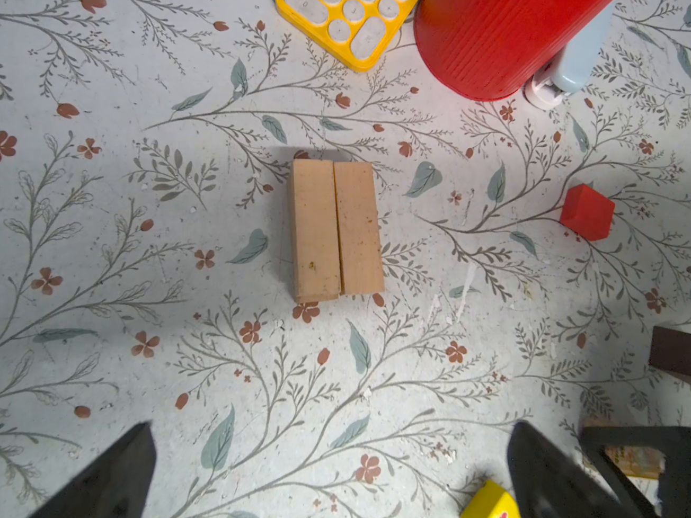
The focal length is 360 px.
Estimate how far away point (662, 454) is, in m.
0.185
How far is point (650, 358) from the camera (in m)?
0.272
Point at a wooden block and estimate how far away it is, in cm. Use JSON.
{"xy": [314, 205], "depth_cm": 20.9}
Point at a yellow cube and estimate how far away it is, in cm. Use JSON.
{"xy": [490, 514], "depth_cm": 20.6}
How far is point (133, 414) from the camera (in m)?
0.195
